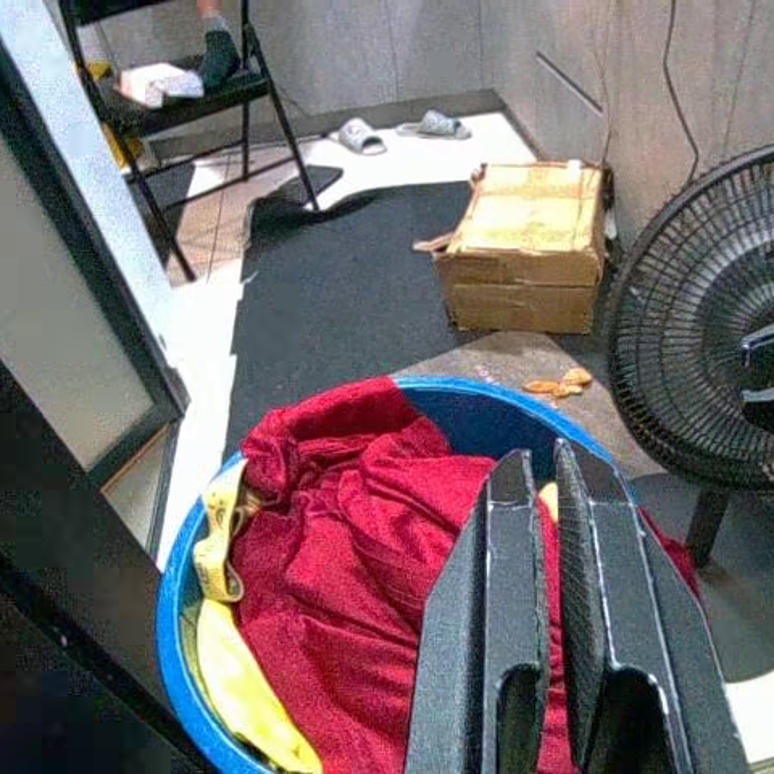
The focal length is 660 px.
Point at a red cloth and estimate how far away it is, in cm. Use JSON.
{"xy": [363, 484], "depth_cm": 48.7}
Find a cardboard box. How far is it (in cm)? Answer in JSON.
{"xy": [521, 262], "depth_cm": 127.1}
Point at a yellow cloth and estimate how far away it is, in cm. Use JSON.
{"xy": [245, 702], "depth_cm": 37.6}
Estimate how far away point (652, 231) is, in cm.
57.0
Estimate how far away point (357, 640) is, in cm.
39.7
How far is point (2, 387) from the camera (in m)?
0.36
